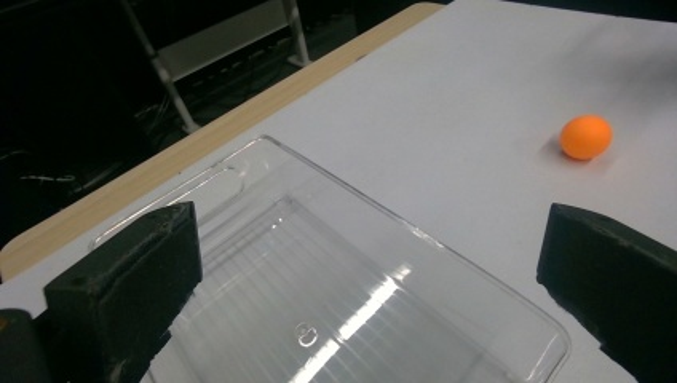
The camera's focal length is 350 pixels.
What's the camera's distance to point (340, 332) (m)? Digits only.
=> 0.252
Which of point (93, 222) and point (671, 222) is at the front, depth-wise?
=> point (671, 222)
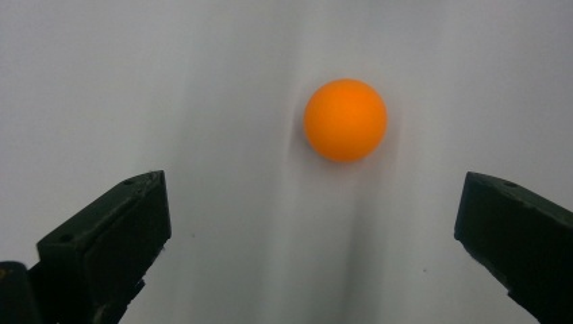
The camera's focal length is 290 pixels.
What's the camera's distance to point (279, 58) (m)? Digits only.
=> 0.181
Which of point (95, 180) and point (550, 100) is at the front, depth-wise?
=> point (550, 100)
